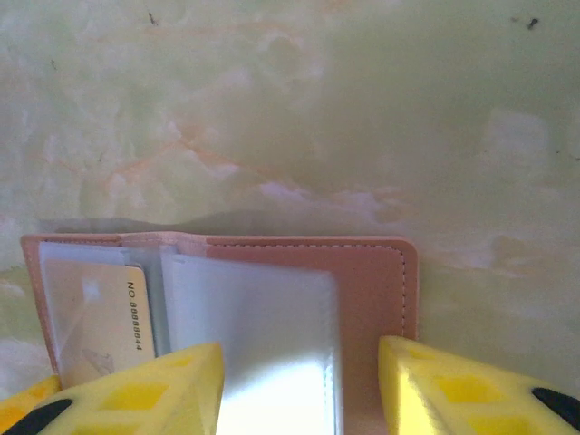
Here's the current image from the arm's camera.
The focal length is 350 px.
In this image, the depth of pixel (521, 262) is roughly 8.0 centimetres.
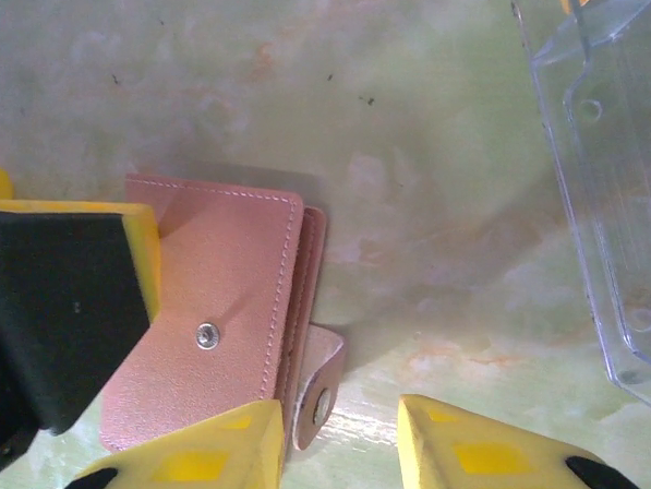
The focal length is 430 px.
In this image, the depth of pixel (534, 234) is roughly 12.9 centimetres.
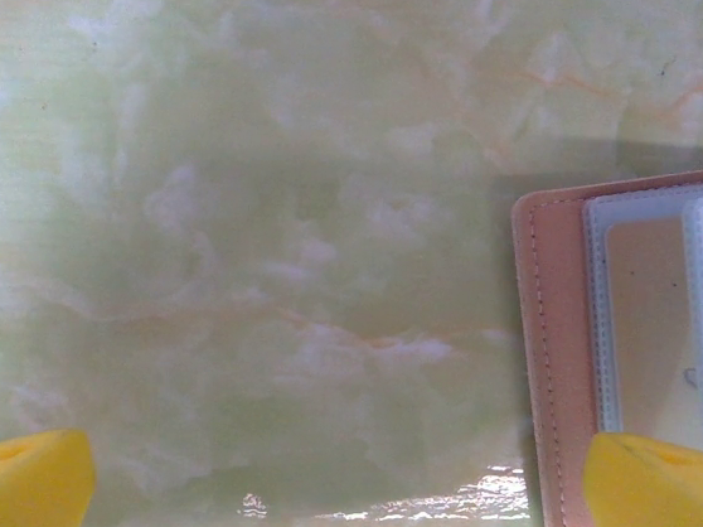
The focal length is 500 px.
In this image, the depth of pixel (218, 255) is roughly 10.8 centimetres.
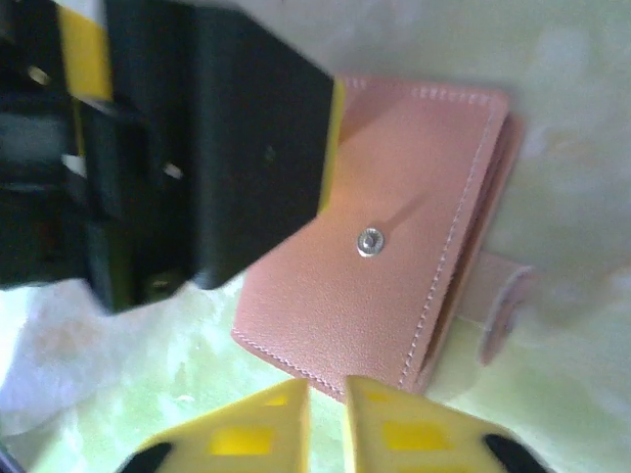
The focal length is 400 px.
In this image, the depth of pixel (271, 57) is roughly 8.0 centimetres.
